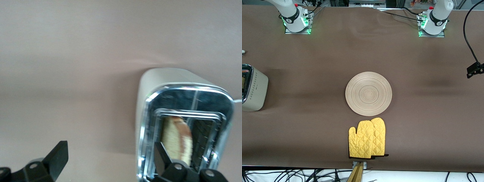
Homework: given the wrist camera view, must the robot's hand move up or down to point directly at the toaster @ (166,81)? Answer in a sentence.
Answer:
That's a move up.
For the toaster @ (166,81), what's the left/right correction for the gripper in inches? Tell me briefly.
Answer:
Estimate: 3.5 inches to the right.
Is the bread @ (175,138) to the gripper's left or to its right? Tell me briefly.
Answer:
Confirmed: right.
How far does the arm still need to advance before the fingertips are even with the toaster @ (166,81) in inches? Tell me briefly.
Answer:
Close to 3.8 inches.
